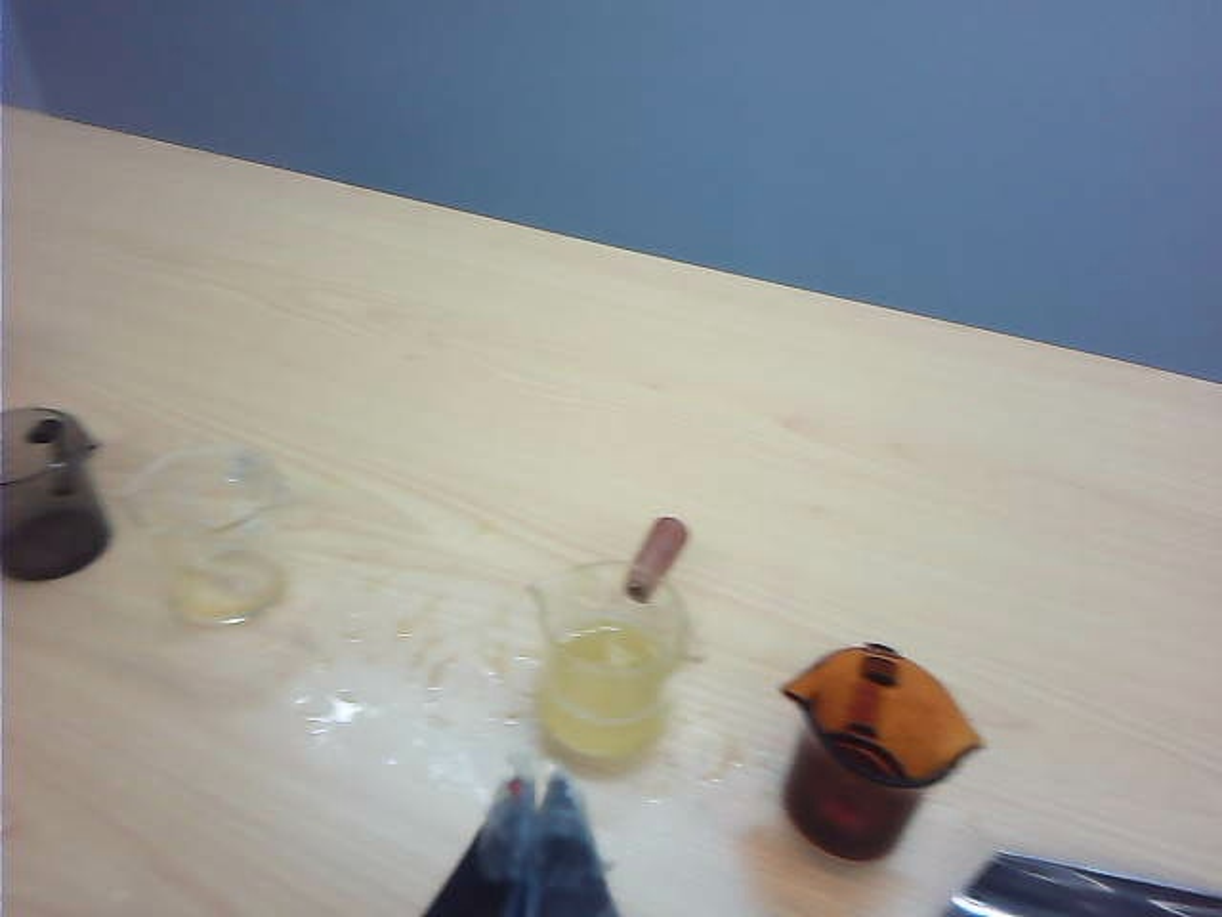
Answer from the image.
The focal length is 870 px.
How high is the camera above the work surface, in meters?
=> 0.325 meters
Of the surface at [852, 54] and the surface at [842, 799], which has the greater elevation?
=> the surface at [852, 54]
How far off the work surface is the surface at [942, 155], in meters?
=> 0.126 meters
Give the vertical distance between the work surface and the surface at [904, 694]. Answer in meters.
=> 0.047 meters
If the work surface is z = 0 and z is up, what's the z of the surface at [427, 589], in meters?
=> 0.000 meters
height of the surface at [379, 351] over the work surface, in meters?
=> 0.000 meters
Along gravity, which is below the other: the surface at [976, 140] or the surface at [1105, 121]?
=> the surface at [976, 140]
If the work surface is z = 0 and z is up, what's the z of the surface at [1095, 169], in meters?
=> 0.135 meters
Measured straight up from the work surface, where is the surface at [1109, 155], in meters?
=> 0.146 meters
